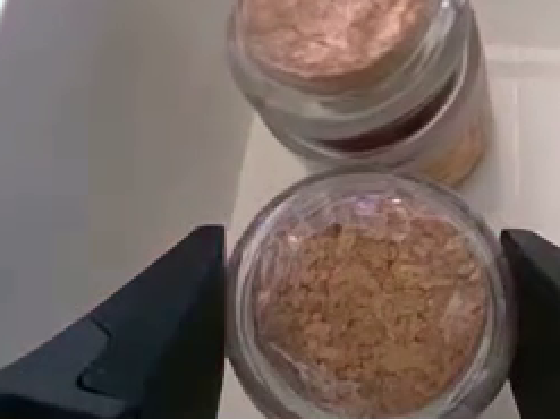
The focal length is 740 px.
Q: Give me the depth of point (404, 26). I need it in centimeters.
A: 10.2 cm.
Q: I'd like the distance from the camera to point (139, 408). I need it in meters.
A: 0.063 m.
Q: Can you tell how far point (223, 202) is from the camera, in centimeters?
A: 15.8 cm.
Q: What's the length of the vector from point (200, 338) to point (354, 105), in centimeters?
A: 4.3 cm.
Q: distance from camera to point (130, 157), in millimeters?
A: 125 mm.
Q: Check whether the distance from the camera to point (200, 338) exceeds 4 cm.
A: Yes.
